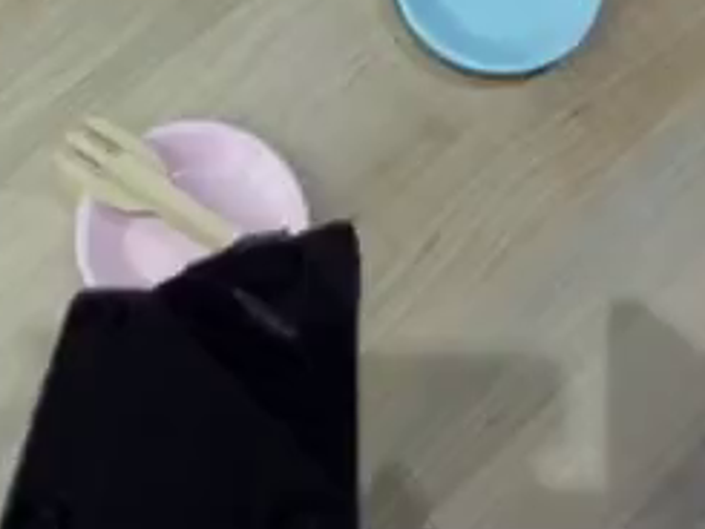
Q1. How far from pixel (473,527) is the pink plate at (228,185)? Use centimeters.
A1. 14.3

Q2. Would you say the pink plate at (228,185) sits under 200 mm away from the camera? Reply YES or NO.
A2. NO

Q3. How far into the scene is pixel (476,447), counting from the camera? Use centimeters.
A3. 36.3

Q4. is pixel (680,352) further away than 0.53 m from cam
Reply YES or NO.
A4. NO

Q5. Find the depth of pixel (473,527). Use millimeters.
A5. 359

